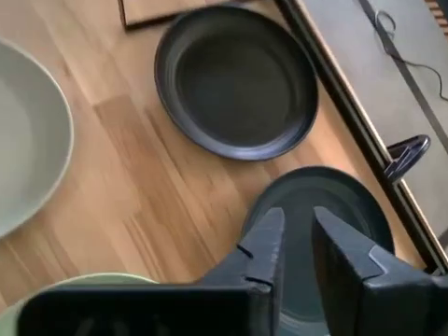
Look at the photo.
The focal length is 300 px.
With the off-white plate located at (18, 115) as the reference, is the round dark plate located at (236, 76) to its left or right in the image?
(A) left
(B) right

(B) right

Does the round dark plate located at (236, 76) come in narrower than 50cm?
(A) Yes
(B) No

(A) Yes

